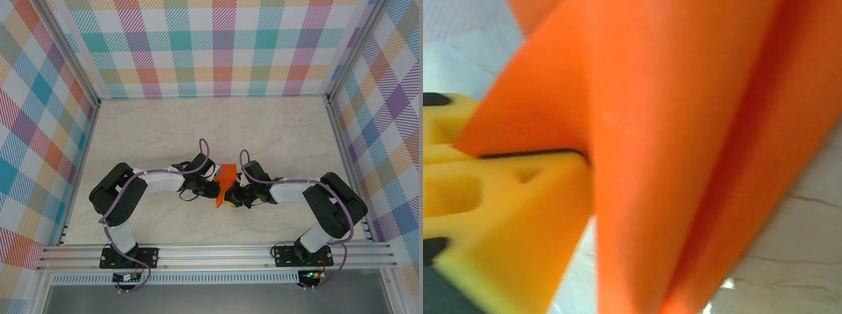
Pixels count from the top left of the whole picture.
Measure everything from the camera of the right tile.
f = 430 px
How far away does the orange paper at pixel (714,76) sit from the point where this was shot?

0.056 metres from the camera.

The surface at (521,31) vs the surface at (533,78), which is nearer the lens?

Looks like the surface at (533,78).

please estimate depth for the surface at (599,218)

Close to 0.087 metres.

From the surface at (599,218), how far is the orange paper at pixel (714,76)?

About 0.042 metres apart.

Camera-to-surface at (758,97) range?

Approximately 0.058 metres.

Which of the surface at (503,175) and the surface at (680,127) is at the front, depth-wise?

Closer: the surface at (680,127)

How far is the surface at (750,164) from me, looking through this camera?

It's roughly 0.063 metres from the lens.

